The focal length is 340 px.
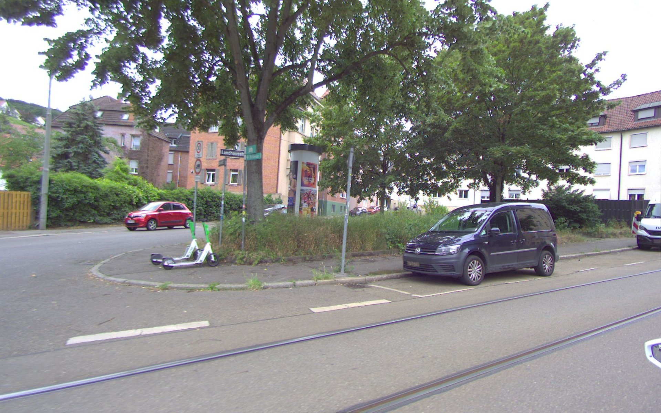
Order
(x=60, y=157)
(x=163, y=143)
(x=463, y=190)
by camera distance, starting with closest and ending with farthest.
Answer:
(x=60, y=157)
(x=163, y=143)
(x=463, y=190)

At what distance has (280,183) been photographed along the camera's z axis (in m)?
36.3

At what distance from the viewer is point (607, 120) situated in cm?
3813

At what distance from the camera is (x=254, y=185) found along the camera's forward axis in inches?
402

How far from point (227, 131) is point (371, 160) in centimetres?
1015

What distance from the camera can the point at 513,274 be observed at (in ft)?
26.6

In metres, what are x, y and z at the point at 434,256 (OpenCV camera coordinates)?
(2.12, 0.95, 7.10)

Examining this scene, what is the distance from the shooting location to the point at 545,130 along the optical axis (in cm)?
1440

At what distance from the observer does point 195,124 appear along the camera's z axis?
14.7m

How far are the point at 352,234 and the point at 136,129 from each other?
144ft

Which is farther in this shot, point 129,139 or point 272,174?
point 129,139

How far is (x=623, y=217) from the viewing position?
2076cm

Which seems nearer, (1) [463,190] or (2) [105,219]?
(2) [105,219]

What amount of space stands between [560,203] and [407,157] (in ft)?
31.6

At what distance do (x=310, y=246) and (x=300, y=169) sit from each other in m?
6.45

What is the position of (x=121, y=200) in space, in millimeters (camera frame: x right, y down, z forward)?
(-12731, -505, 20423)

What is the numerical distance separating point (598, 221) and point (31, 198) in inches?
1161

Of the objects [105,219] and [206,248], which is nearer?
[206,248]

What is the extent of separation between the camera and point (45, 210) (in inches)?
652

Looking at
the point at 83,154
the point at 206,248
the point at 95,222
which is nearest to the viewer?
the point at 206,248

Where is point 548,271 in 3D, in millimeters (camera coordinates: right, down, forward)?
(5407, 1514, 8504)

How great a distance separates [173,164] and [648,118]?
205ft

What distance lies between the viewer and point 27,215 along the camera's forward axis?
52.6 feet
